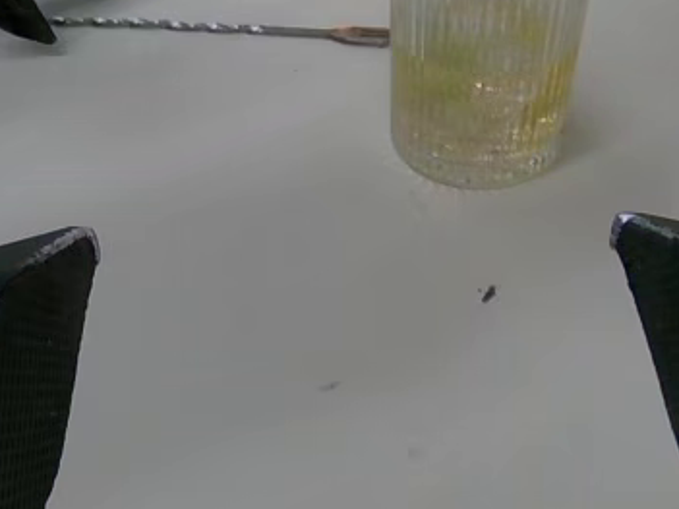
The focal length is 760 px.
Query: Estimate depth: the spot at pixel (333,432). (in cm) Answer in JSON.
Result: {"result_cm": 22.3}
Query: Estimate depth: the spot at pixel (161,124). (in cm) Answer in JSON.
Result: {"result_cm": 32.2}
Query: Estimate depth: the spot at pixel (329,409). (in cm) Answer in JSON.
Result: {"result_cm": 22.8}
